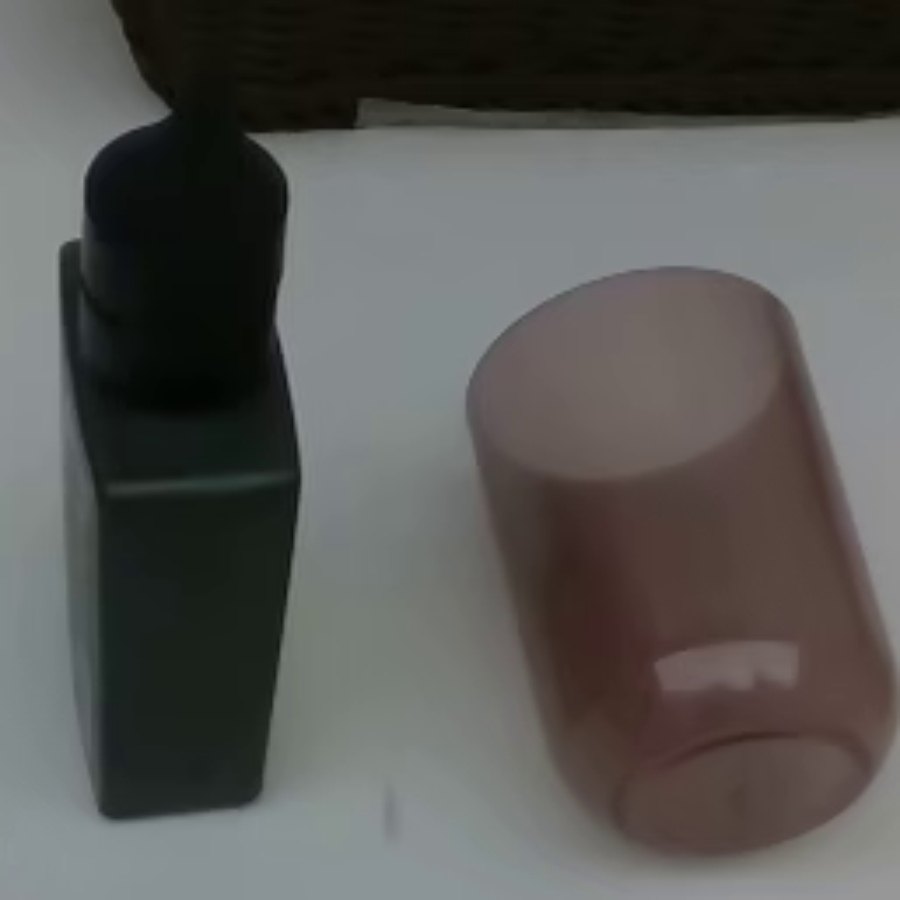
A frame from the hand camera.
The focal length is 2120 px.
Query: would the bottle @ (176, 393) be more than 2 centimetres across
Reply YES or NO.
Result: YES
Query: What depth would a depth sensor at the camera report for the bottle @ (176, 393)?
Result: The camera is 32.5 centimetres from the bottle @ (176, 393).
